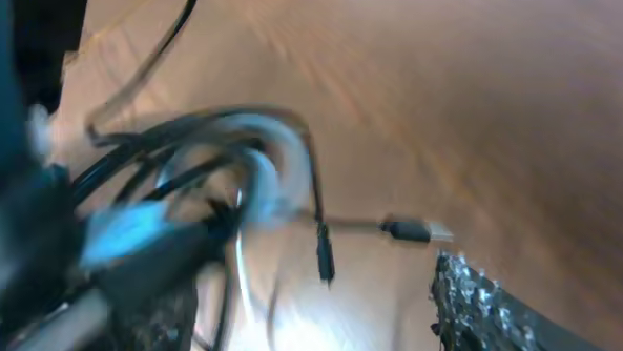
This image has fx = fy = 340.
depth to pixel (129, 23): 75.1cm
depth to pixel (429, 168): 30.3cm
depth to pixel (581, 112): 27.4cm
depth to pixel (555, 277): 23.0cm
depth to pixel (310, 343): 27.2cm
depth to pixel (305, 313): 28.5cm
